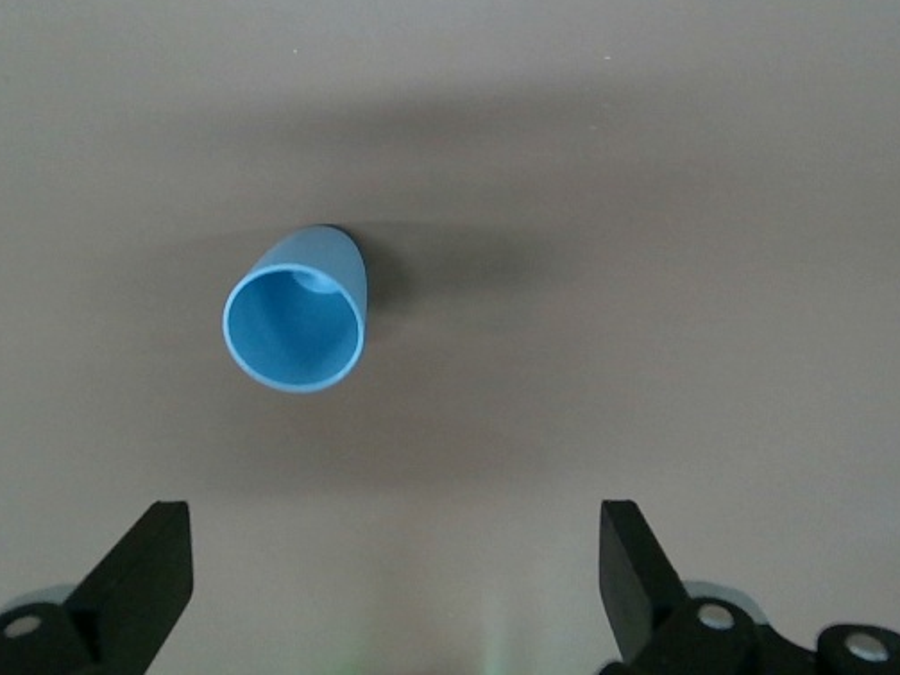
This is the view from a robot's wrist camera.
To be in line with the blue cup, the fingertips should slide 0.089 metres to the left.
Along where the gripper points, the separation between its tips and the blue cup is 0.304 metres.
